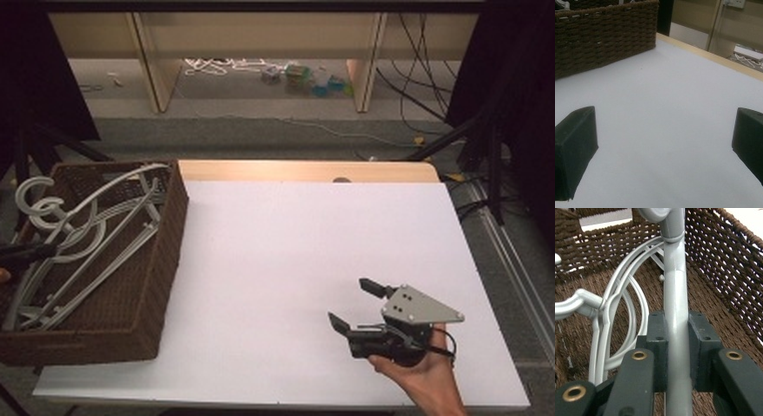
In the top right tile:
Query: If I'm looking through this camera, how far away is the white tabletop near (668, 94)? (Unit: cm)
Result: 35.6 cm, roughly.
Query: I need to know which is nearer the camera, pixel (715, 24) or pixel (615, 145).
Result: Pretty sure it's pixel (615, 145).
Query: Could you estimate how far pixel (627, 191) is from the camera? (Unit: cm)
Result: Looks like 20.3 cm.
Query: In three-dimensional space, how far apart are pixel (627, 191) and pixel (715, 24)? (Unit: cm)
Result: roughly 171.7 cm
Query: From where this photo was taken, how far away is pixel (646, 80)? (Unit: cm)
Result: 38.8 cm or so.
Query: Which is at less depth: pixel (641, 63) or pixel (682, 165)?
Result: Looks like pixel (682, 165).
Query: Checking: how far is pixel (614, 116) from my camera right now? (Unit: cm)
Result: The camera is 29.6 cm from pixel (614, 116).
